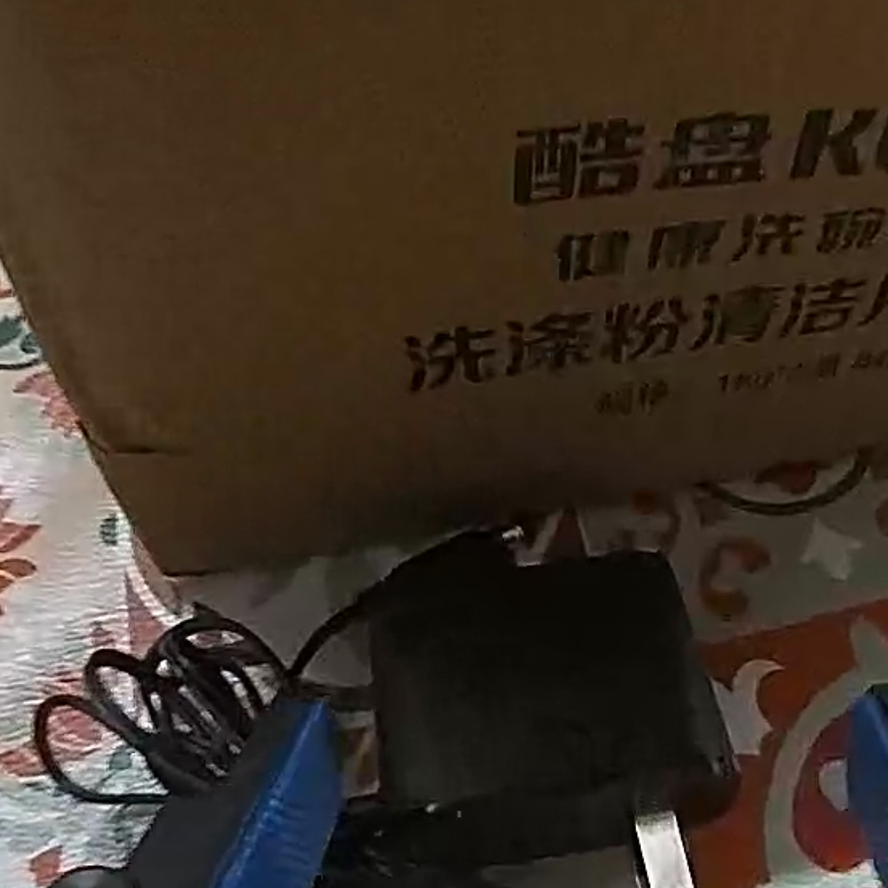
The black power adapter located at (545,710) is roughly 0.05 m across.
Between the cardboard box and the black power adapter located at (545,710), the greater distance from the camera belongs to the black power adapter.
